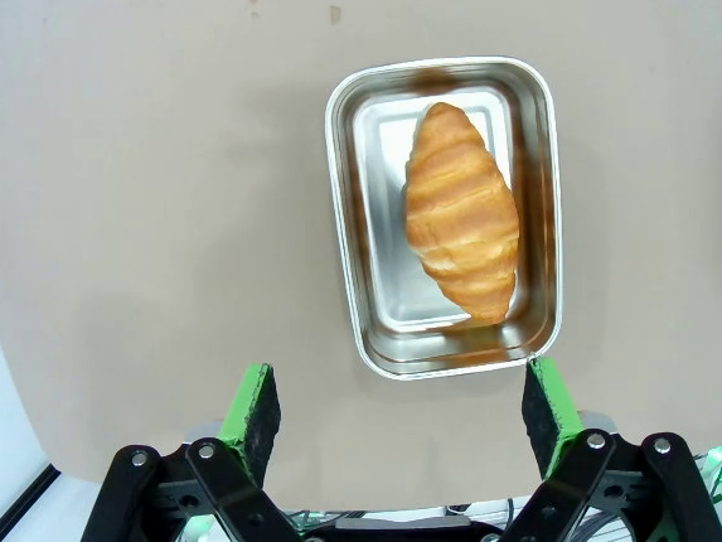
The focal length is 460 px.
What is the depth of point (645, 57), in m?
0.275
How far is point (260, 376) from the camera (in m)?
0.124
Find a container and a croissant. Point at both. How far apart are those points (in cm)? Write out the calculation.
Container: at (412, 333), depth ~ 32.3 cm
Croissant: at (463, 221), depth ~ 25.9 cm
Gap across the image ~ 8.1 cm
Depth gap = 32.3 - 25.9 = 6.4 cm
Distance = sqrt(gap across the image**2 + depth gap**2) = sqrt(8.1**2 + 6.4**2) = 10.3 cm
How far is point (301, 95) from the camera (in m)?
0.286
